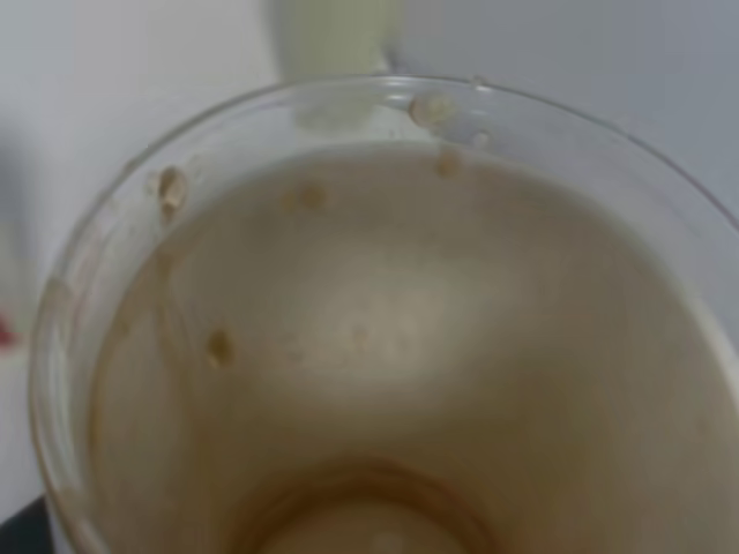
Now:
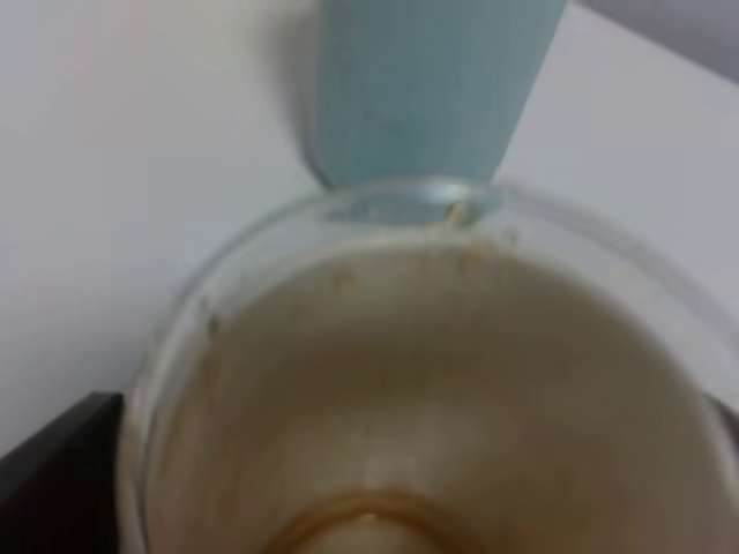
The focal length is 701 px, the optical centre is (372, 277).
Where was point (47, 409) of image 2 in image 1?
out of view
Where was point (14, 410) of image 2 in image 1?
out of view
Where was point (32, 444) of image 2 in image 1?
on the gripper
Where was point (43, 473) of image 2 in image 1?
on the gripper
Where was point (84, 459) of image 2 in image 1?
on the gripper
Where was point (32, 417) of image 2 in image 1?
out of view
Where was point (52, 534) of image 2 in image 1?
on the gripper
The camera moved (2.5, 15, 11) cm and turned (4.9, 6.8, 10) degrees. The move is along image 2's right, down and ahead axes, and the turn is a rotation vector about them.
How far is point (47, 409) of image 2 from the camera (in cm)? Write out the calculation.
Same point in image 1: out of view, so can't triangulate
Depth ≈ 20.0 cm
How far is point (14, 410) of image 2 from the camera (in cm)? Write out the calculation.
Same point in image 1: out of view, so can't triangulate
Depth ≈ 19.9 cm
